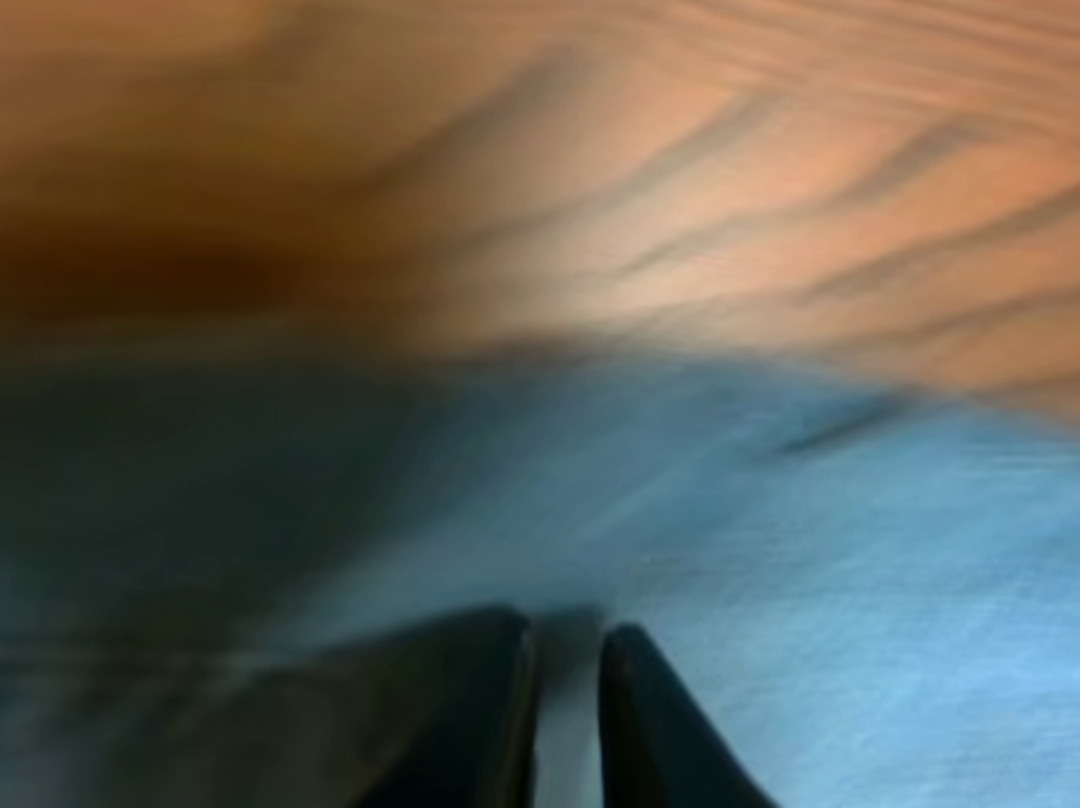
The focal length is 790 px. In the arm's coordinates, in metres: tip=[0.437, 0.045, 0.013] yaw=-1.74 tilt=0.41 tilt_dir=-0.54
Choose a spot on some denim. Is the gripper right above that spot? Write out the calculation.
Denim: pixel (987, 607)
Where the gripper would land: (549, 596)
Error right in the image ≈ 0.071 m
Error up in the image ≈ -0.005 m
Image right, in the arm's axes = (cos(yaw), sin(yaw)) = (cos(-1.74), sin(-1.74)) = (-0.168, -0.986)
Image up, in the arm's axes = (-sin(yaw), cos(yaw)) = (0.986, -0.168)
Move = error right × image right + error up × image up = 0.071 × (-0.168, -0.986) + (-0.005) × (0.986, -0.168) = (-0.017, -0.069) m
New position = tip + move = (0.437, 0.045) + (-0.017, -0.069) = (0.420, -0.024) m
Distance to move = √((-0.017)² + (-0.069)²) = 0.071 m
Lined up (within 0.02 m)? 0.071 ≥ 0.02, so no
